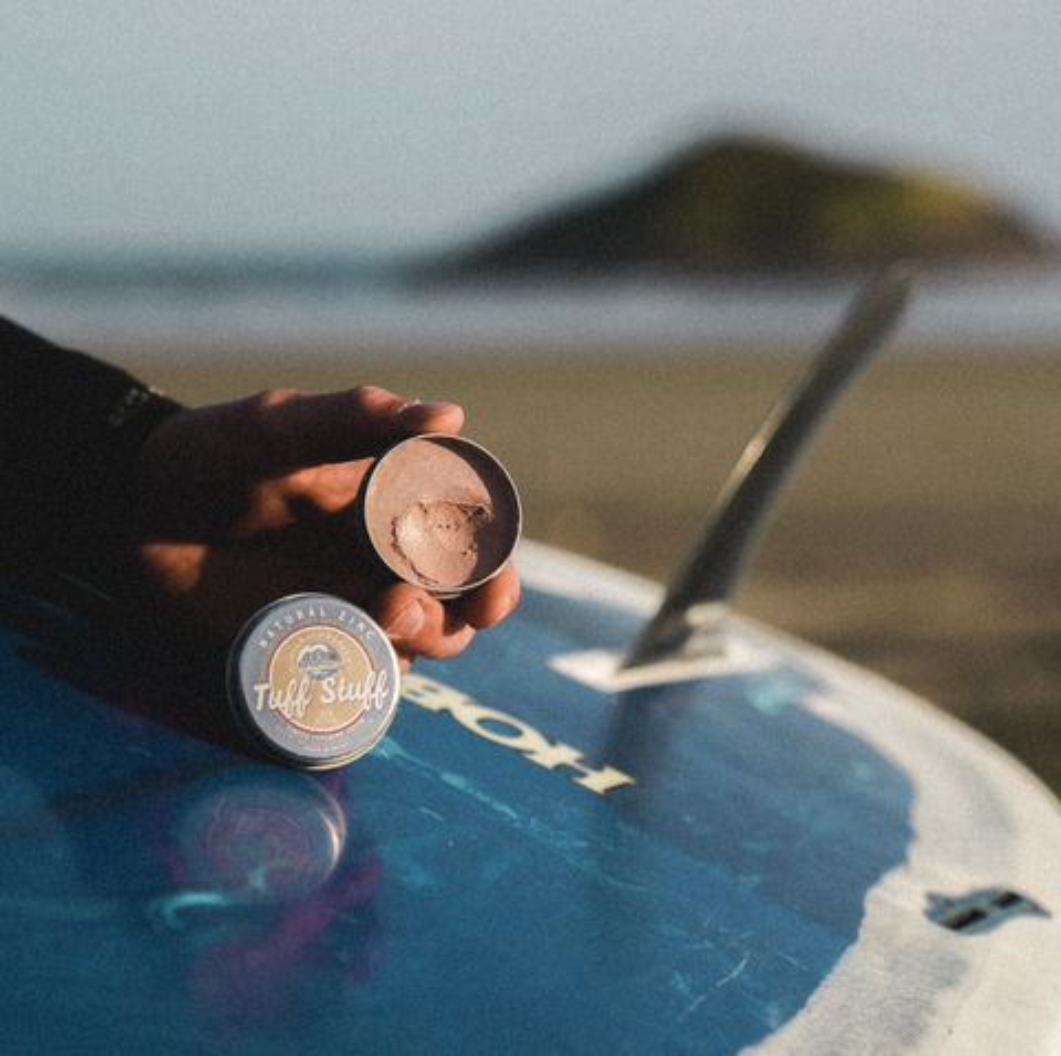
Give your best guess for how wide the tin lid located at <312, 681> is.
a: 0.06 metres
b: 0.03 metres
a
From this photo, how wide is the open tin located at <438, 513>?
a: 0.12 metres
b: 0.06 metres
b
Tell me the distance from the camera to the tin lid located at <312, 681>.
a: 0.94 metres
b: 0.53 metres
b
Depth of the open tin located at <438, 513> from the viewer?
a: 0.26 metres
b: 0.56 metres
b
